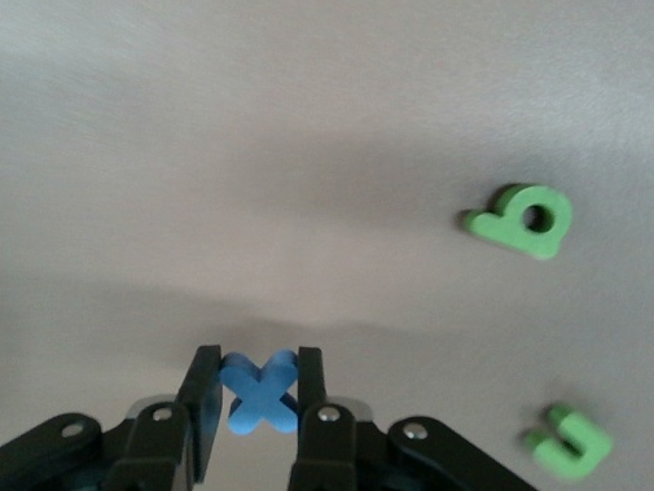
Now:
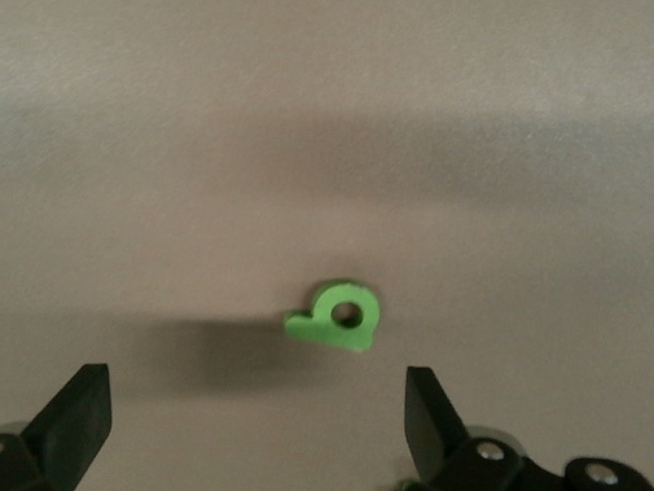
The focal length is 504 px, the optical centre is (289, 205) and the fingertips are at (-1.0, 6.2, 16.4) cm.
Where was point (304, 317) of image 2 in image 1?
[492, 216]
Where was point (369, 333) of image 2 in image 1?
[557, 240]
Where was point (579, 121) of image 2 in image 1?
out of view
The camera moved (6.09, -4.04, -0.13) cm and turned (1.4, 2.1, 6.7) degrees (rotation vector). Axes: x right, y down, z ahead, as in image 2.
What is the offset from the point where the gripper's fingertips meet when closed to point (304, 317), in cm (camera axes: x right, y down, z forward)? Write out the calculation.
In image 1: (492, 216)
Lens distortion: small
With the camera's turn undone = (492, 216) rotated by (-1.4, -2.1, -6.7) degrees = (472, 206)
Shift in x = 472 − 304 = 168 px
Pixels from centre = 472 − 289 = 183 px
Depth = (focal length × move right − pixels from centre × move ahead) / shift = (504 × 6.09 − 183 × (-0.13)) / 168 = (3069.36 − (-23.79)) / 168 = 3093.15 / 168 = 18.4 cm
Right of the camera = (x − centre x) × depth / focal length = (304 − 289) × 18.4 / 504 = 0.5 cm
Down from the camera = (y − centre y) × depth / focal length = (317 − 205) × 18.4 / 504 = 4.1 cm
From the fingertips = (right, down, depth) − fingertips = (0.5, 4.1, 18.4) − (-1.0, 6.2, 16.4) = (1.5, -2.1, 2.0) cm
Between the fingers? no
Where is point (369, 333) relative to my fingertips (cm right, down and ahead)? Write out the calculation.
In image 1: (557, 240)
Lens distortion: small
With the camera's turn undone = (557, 240) rotated by (-1.4, -2.1, -6.7) degrees = (537, 222)
Shift in x = 537 − 369 = 168 px
Pixels from centre = 537 − 289 = 248 px
Depth = (focal length × move right − pixels from centre × move ahead) / shift = (504 × 6.09 − 248 × (-0.13)) / 168 = (3069.36 − (-32.24)) / 168 = 3101.6 / 168 = 18.5 cm
Right of the camera = (x − centre x) × depth / focal length = (369 − 289) × 18.5 / 504 = 2.9 cm
Down from the camera = (y − centre y) × depth / focal length = (333 − 205) × 18.5 / 504 = 4.7 cm
From the fingertips = (right, down, depth) − fingertips = (2.9, 4.7, 18.5) − (-1.0, 6.2, 16.4) = (3.9, -1.5, 2.1) cm
Between the fingers? no
